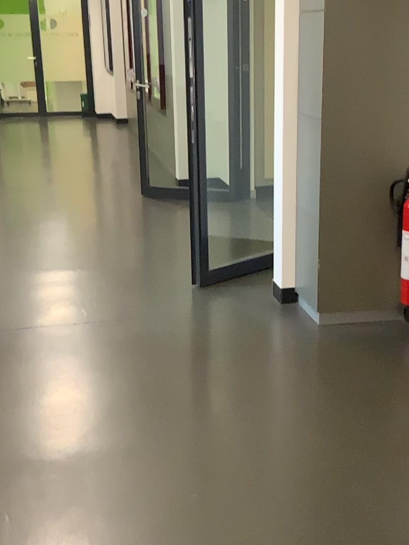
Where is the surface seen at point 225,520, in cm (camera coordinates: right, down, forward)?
(7, 79, 250)

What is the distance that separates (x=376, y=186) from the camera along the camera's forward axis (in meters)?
3.93

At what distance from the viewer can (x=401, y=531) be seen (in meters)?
2.42

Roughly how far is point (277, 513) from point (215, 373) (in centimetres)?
110

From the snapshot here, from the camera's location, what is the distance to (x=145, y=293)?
4651mm

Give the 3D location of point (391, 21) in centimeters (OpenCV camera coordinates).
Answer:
(89, -120, 369)

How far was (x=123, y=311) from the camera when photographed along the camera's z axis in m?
4.35

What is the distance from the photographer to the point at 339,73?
12.3 feet

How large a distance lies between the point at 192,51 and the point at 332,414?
232cm

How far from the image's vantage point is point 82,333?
4043mm

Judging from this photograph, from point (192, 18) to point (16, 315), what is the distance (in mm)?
1916

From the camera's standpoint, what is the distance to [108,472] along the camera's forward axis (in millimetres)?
2791

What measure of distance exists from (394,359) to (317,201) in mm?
896

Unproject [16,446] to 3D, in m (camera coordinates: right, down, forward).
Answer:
(-0.70, 0.66, 2.98)

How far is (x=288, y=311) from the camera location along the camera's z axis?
4.35 m

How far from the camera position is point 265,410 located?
10.6 ft
